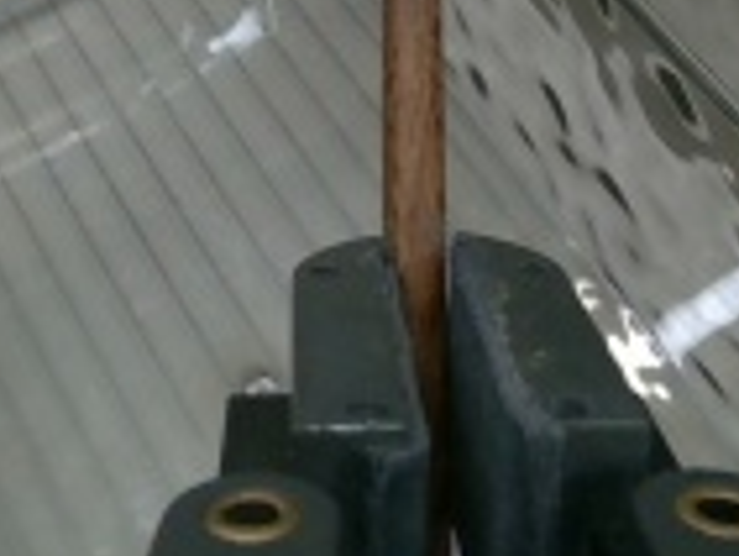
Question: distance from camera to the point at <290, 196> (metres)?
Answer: 0.256 m

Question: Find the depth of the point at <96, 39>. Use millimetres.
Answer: 277 mm

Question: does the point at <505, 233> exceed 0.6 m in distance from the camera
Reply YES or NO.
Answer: NO

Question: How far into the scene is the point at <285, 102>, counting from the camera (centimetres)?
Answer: 26.7 cm

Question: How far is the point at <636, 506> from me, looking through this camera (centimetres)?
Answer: 7.3 cm

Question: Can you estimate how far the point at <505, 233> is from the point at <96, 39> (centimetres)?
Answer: 11.1 cm

